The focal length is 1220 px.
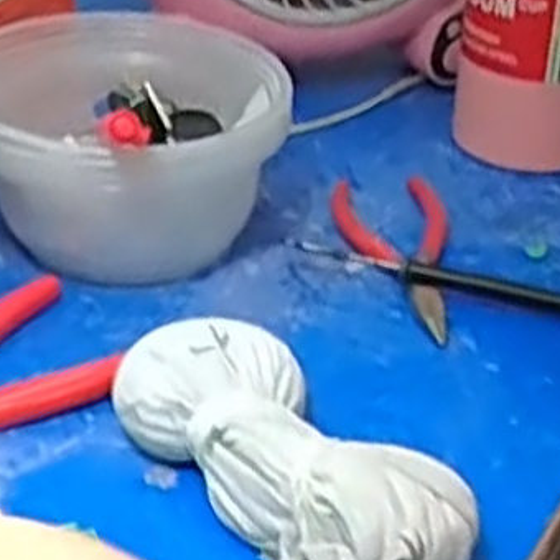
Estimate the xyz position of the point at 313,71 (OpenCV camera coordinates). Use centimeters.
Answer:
(2.1, -12.7, 74.5)

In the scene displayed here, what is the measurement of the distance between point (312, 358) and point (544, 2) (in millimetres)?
209

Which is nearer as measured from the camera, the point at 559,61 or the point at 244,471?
the point at 244,471

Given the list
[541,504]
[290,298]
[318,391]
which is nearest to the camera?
[541,504]

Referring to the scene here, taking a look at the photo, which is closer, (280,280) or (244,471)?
(244,471)

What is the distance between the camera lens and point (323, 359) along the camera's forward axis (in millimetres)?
473

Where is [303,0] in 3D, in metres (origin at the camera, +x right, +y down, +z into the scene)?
(0.013, -0.146, 0.641)

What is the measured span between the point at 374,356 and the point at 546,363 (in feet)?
0.221

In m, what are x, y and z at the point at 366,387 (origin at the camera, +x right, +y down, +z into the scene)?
(0.033, 0.041, 0.459)

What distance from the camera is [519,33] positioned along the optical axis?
0.571 m

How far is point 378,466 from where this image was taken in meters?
0.354

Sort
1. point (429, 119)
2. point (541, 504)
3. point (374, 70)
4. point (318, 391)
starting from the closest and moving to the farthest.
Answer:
point (541, 504) < point (318, 391) < point (429, 119) < point (374, 70)

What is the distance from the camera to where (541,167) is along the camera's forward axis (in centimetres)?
60.8

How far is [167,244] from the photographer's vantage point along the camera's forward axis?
493 mm

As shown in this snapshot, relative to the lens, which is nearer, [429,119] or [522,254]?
[522,254]

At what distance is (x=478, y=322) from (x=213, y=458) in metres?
0.153

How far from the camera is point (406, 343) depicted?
0.481 meters

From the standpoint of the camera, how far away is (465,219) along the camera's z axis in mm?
564

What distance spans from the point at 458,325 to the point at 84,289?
0.154m

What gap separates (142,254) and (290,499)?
0.164 meters

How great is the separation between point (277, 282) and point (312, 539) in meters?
0.179

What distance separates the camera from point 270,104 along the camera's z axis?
1.697 ft

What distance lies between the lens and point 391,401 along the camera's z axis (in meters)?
0.451
